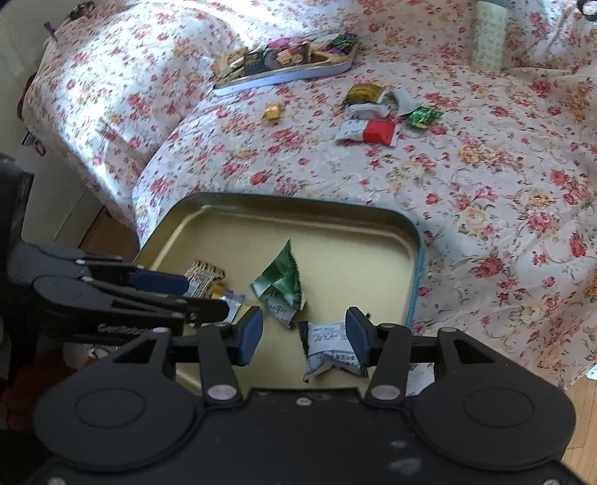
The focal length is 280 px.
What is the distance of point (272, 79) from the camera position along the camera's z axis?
46.5 centimetres

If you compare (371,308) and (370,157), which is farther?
(370,157)

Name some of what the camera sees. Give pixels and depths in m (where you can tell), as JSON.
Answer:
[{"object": "crumpled white packet", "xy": [328, 351], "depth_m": 0.191}, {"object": "pale cylinder", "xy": [489, 33]}]

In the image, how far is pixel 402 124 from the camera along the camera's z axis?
32.3 cm

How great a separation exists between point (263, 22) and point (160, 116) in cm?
34.7

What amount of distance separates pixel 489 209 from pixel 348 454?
265 millimetres

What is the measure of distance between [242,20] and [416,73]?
442 mm

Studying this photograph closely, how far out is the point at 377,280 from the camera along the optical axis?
24.3 cm

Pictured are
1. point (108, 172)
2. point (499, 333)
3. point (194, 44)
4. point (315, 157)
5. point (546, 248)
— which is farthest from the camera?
point (194, 44)

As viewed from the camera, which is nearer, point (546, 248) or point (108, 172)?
point (546, 248)

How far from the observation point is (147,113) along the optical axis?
45.5cm

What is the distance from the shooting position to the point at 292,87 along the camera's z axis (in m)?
0.45

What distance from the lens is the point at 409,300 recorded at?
0.22 metres

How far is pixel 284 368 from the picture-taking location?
22.2cm

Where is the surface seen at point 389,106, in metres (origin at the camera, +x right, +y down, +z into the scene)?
(0.116, -0.194, 0.343)

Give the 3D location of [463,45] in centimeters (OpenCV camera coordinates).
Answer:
(33.4, -42.5, 40.5)

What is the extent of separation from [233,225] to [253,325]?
0.753ft

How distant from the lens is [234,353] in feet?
0.30
